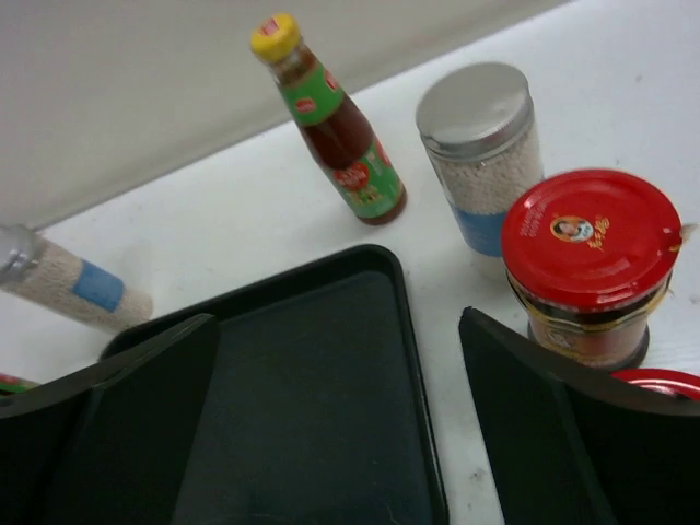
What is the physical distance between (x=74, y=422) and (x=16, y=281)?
1.299 ft

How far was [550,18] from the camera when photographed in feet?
1.45

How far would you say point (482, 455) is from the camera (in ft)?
0.89

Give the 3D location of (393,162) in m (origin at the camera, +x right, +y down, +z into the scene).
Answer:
(0.042, -0.105, 0.436)

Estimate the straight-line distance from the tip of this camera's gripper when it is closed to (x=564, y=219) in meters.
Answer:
0.11

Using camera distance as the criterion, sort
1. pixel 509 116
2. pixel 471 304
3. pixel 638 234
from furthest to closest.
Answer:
pixel 471 304, pixel 509 116, pixel 638 234

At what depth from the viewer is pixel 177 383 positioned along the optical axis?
11.5 centimetres

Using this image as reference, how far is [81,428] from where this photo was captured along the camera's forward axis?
0.07 m

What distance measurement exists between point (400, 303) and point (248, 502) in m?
0.19

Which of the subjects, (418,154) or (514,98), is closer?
(514,98)

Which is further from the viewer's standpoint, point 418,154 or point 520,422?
point 418,154

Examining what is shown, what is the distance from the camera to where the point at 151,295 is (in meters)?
0.50

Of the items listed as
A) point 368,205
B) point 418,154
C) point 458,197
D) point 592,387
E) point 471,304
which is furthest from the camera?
point 418,154

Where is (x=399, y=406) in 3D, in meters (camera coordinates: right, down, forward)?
(0.035, 0.101, 0.310)

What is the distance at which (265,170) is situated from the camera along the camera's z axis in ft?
1.73

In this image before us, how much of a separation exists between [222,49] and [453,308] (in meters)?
0.42

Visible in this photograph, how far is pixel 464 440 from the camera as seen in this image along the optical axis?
281 millimetres

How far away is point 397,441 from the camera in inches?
11.72

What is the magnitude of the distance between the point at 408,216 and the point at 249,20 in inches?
11.84

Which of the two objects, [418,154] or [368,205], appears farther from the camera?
[418,154]

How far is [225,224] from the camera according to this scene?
507 mm

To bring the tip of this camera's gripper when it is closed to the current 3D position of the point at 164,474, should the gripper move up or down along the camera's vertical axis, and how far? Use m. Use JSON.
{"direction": "down", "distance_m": 0.033}

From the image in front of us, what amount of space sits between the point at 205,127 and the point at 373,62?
10.07 inches

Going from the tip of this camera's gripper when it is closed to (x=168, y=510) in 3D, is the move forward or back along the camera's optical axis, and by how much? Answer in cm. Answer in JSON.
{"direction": "back", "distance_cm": 4.0}

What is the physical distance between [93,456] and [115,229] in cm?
62.1

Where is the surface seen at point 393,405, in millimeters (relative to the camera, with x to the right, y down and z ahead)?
(30, 101, 312)

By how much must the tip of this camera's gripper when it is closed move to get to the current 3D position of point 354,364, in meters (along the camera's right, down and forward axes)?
(0.007, 0.059, 0.193)
